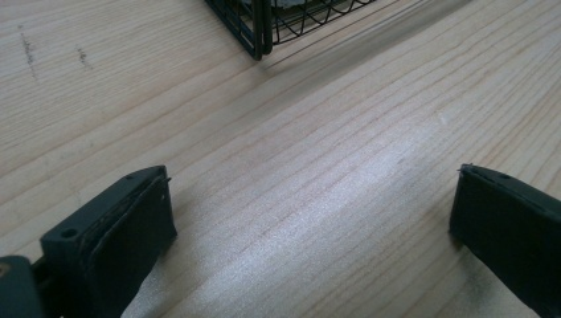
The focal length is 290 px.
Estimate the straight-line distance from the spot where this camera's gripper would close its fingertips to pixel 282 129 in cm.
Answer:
2.2

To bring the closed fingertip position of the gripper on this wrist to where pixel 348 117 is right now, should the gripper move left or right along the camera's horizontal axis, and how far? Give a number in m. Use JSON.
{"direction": "right", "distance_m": 0.019}

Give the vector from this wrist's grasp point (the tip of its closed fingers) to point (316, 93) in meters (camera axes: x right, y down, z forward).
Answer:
(0.006, -0.036, 0.012)

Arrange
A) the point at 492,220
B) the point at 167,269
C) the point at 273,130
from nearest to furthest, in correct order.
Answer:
the point at 492,220 → the point at 167,269 → the point at 273,130

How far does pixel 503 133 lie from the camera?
115 mm

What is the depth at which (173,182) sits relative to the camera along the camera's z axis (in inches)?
4.24

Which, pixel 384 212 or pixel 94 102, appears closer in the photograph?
pixel 384 212

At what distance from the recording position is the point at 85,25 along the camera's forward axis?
145mm

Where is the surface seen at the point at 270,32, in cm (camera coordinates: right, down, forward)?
(-0.4, -4.9, 11.0)

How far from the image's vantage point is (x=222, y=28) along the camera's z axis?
0.144 metres

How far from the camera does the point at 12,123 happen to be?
0.393 feet

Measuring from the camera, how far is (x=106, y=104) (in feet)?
0.406

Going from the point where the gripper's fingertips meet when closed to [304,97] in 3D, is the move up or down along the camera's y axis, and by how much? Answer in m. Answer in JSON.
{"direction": "up", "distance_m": 0.034}

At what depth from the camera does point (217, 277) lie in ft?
0.305

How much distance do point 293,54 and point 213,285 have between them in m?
0.103

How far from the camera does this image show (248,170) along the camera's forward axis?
11.0cm

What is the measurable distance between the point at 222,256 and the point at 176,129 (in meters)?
0.055

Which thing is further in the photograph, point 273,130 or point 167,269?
point 273,130

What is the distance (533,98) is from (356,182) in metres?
0.088

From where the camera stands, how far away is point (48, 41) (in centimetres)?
14.0

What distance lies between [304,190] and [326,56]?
0.067 m

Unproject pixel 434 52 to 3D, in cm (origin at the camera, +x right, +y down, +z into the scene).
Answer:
(7.3, -5.0, 13.4)

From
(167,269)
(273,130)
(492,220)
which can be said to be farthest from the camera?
(273,130)

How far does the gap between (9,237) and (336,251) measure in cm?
11.3

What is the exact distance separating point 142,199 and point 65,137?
7.4 centimetres

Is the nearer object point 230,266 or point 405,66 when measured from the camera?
point 230,266

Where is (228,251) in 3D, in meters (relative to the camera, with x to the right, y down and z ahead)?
(-0.018, 0.031, 0.097)
